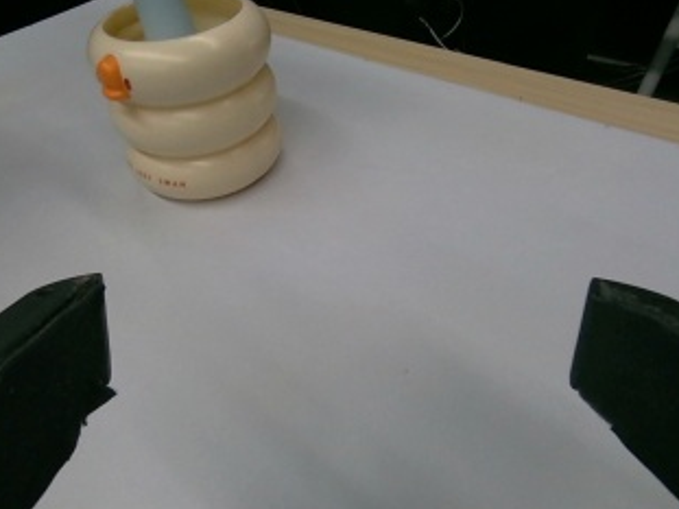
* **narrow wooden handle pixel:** no narrow wooden handle in view
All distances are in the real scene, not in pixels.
* **straight-line distance the point at (116, 103) to the point at (311, 459):** 8.3in
* **cup (x, y):** (188, 95)
